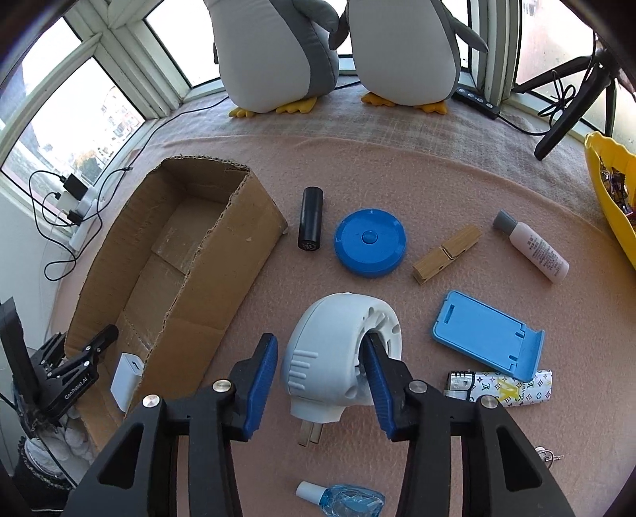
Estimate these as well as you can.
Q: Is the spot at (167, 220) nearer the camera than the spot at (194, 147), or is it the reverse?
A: spot at (167, 220)
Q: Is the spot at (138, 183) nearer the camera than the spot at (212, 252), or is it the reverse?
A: spot at (212, 252)
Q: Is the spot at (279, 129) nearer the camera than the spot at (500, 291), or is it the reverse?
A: spot at (500, 291)
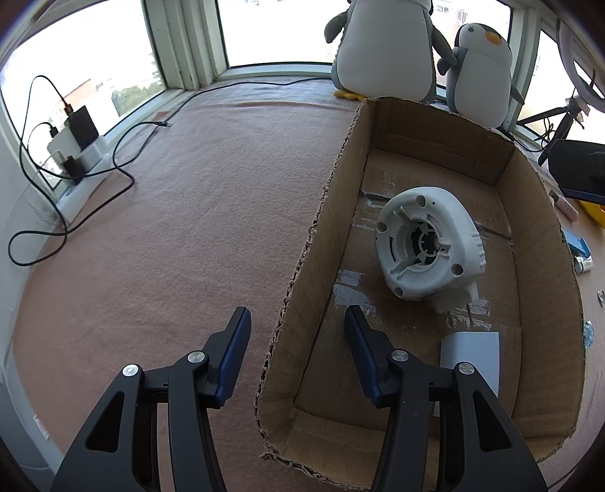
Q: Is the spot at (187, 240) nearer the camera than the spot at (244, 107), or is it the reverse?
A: spot at (187, 240)
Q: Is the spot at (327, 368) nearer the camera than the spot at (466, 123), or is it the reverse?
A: spot at (327, 368)
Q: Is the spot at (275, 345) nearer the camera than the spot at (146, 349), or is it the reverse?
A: spot at (275, 345)
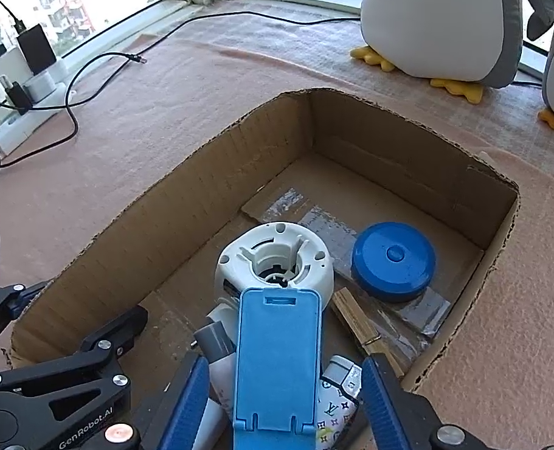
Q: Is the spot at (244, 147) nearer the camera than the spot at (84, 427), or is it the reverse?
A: spot at (84, 427)
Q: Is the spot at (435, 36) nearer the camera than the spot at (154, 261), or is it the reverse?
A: spot at (154, 261)
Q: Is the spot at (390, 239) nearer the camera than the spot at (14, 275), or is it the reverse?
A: spot at (390, 239)
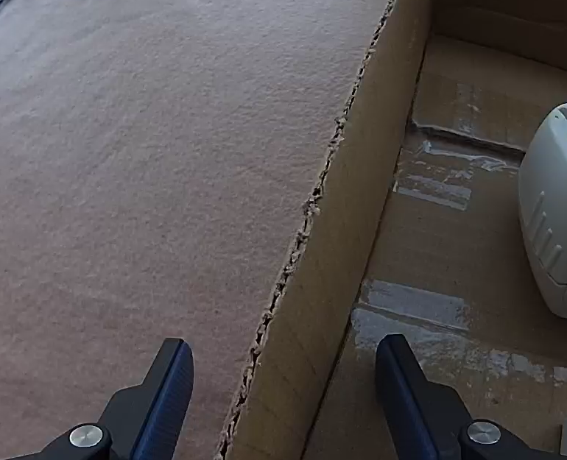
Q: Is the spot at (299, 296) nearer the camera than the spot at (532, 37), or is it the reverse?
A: spot at (299, 296)
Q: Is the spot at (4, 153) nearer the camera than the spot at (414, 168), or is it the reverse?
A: spot at (414, 168)
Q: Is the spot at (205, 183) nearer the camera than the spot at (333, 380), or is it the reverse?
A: spot at (333, 380)
